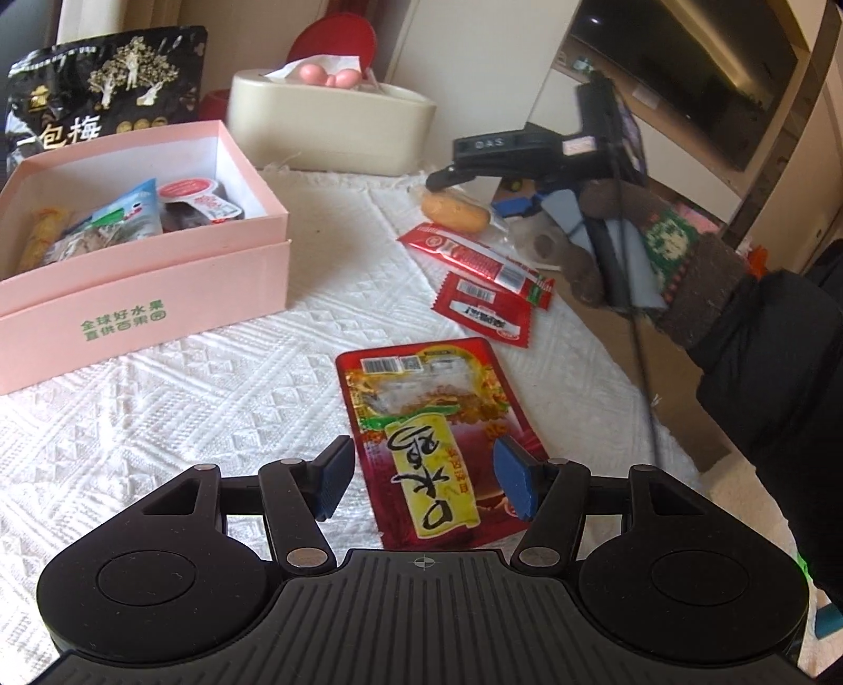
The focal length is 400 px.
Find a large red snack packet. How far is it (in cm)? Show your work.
Location: (452, 248)
Opposite edges: (411, 229), (551, 294)
Size in the image = √((551 - 411)² + (294 - 229)²) = 154 px
Actual size ≈ 13.9 cm
Depth = focal length · actual size / size in the image = 400 · 13.9 / 154 = 36.1 cm
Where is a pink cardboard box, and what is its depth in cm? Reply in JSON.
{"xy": [83, 310], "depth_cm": 13.7}
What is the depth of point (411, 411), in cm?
20.0
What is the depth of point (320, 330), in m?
0.23
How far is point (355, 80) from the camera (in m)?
0.33
